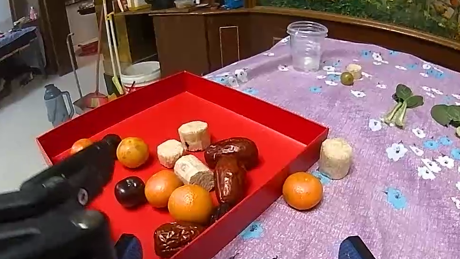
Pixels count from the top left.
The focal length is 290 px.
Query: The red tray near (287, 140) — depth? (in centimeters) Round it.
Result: 33
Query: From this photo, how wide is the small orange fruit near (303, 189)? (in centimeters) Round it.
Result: 3
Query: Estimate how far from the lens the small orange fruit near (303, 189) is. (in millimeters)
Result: 240
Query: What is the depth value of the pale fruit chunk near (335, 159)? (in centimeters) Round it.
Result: 27
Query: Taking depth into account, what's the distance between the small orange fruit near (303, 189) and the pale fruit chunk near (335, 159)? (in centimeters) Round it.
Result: 6
